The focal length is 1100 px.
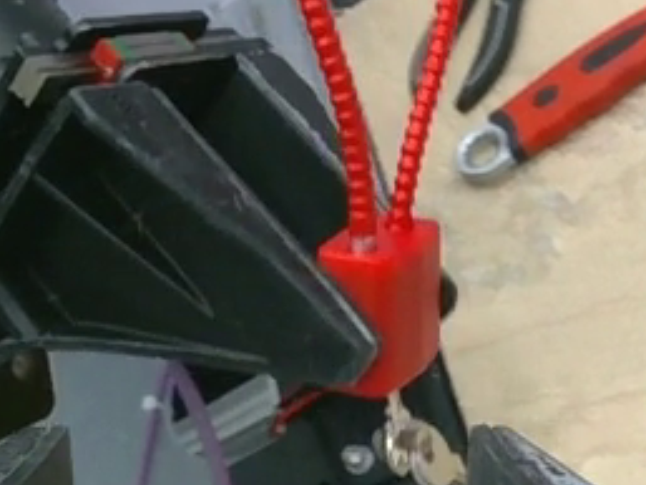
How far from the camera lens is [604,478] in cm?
43.8

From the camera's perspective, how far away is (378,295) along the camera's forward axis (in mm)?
220

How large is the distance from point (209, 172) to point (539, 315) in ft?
0.984

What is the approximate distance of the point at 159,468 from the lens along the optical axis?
22.15 inches

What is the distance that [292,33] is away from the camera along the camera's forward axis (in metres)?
0.697

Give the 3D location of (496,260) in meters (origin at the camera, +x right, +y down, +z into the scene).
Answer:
(0.082, 0.009, 0.524)

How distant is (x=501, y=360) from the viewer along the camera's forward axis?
492 mm

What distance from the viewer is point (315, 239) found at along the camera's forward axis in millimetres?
260

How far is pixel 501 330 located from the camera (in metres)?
0.501

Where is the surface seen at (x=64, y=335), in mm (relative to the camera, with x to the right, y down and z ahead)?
(-59, 21, 244)

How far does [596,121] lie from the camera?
20.96 inches

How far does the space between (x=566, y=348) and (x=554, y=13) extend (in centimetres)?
19.9

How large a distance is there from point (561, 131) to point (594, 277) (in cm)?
8.1

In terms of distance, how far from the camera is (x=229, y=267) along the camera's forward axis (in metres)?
0.224

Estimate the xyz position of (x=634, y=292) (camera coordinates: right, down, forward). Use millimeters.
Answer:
(133, 22, 474)

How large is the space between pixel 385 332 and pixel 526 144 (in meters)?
0.328
